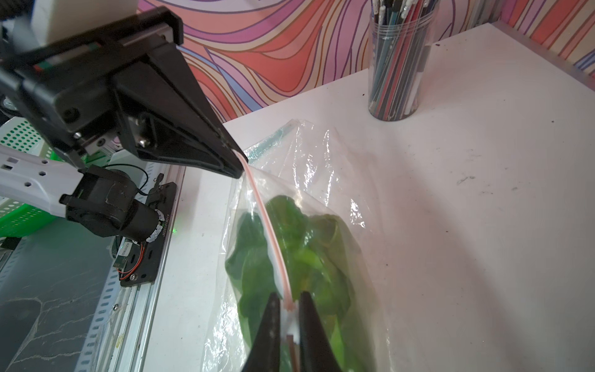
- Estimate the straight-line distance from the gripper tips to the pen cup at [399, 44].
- 0.334 m
